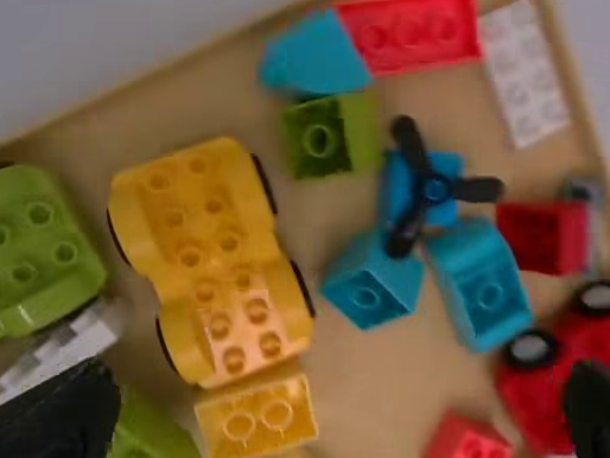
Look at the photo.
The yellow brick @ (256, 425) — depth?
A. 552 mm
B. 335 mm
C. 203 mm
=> C
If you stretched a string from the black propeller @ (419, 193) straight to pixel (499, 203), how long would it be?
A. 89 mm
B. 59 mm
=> B
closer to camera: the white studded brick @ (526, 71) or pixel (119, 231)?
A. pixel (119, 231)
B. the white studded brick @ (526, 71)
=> A
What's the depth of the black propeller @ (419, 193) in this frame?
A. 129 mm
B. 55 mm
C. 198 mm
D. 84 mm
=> C
